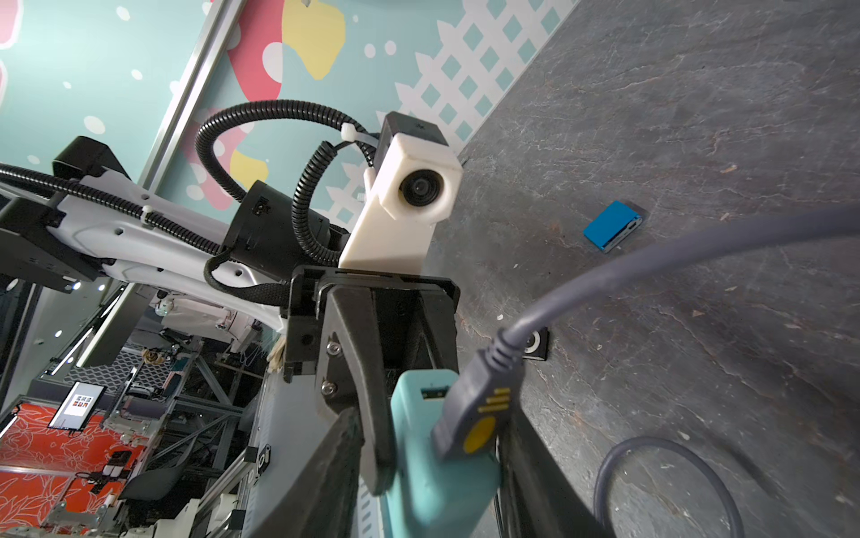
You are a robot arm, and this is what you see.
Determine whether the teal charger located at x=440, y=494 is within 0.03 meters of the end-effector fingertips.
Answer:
Yes
